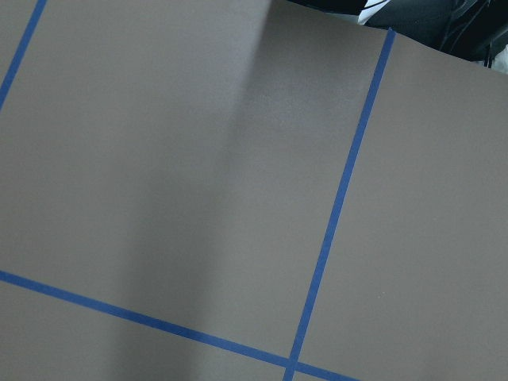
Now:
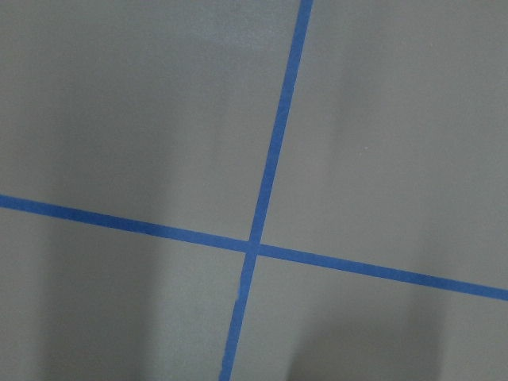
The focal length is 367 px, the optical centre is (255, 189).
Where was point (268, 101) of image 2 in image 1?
[312, 251]
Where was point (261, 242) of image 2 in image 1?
[298, 360]
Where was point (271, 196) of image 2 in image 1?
[308, 323]
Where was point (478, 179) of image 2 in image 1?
[471, 324]
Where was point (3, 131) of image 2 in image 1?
[120, 258]
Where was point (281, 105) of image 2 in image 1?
[321, 254]
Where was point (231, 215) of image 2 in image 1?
[277, 336]
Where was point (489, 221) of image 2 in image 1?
[480, 359]
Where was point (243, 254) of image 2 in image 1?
[283, 368]
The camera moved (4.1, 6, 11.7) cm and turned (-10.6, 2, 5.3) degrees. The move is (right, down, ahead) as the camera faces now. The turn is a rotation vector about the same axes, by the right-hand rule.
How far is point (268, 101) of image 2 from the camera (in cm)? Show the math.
In image 1: (312, 251)
Lens distortion: small
Corrected for the turn = (312, 251) rotated by (10.6, -2, -5.3) degrees = (301, 178)
Parallax in y = 178 - 101 = 77 px
Pixels from centre = 178 - 189 = -11 px
Depth = (focal length * move down - pixels from centre * move ahead) / parallax = (367 * 6 - (-11) * 11.7) / 77 = (2202 - (-128.7)) / 77 = 2330.7 / 77 = 30.3 cm
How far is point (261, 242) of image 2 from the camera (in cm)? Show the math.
In image 1: (298, 360)
Lens distortion: small
Corrected for the turn = (298, 360) rotated by (10.6, -2, -5.3) degrees = (294, 279)
Parallax in y = 279 - 242 = 37 px
Pixels from centre = 279 - 189 = 90 px
Depth = (focal length * move down - pixels from centre * move ahead) / parallax = (367 * 6 - 90 * 11.7) / 37 = (2202 - 1053) / 37 = 1149 / 37 = 31.1 cm
